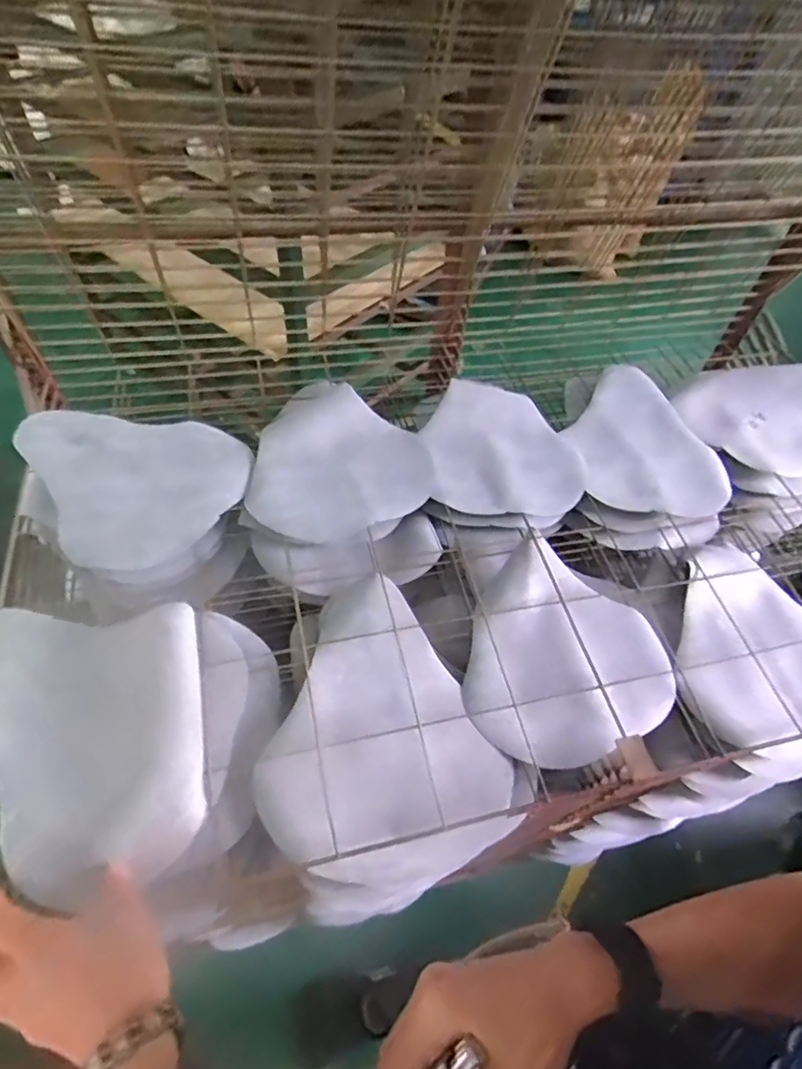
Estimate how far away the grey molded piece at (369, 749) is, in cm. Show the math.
Edge pixels: (326, 602), (486, 847)
True size ≈ 29.4 cm
Size in pixels = sqrt((486 - 326)^2 + (847 - 602)^2) = 293 px
Focal length ≈ 560 px
Distance = focal length * true size / size in pixels = 560 * 29.4 / 293 = 56.2 cm
